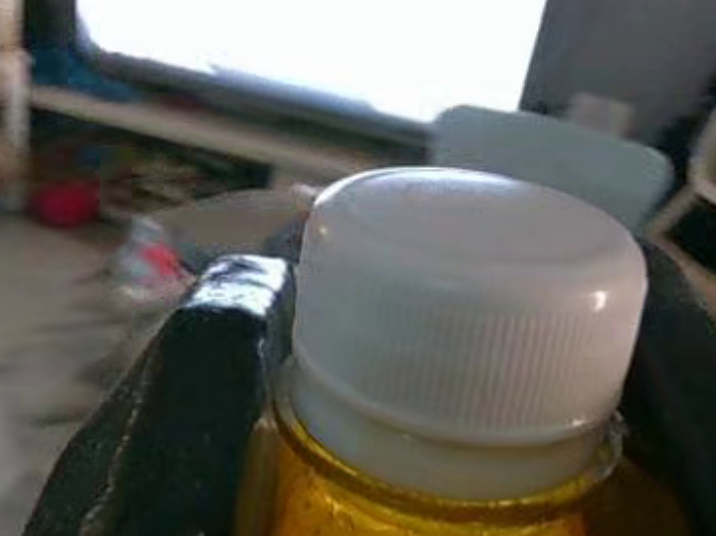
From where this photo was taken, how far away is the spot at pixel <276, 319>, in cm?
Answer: Roughly 8 cm.
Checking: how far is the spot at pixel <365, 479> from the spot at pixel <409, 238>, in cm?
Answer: I get 2 cm.
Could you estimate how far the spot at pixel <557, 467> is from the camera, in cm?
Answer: The depth is 7 cm.
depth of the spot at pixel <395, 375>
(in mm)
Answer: Close to 62 mm.
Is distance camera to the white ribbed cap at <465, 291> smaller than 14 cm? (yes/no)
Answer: yes
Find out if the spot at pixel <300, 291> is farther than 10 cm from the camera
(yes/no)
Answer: no
